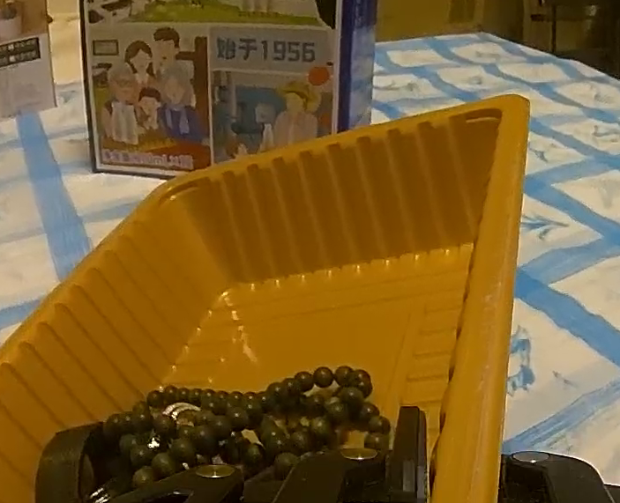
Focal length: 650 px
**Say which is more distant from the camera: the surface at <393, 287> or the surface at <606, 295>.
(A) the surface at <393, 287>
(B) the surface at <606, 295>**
B

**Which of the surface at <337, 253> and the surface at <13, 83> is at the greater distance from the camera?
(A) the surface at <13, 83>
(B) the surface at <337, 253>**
A

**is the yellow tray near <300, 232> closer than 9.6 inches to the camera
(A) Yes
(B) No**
B

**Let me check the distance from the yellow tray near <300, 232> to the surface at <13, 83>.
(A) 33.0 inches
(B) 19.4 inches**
B

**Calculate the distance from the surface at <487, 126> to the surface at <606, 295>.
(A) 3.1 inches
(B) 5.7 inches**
B

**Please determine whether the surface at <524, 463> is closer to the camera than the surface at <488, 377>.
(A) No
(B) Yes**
B

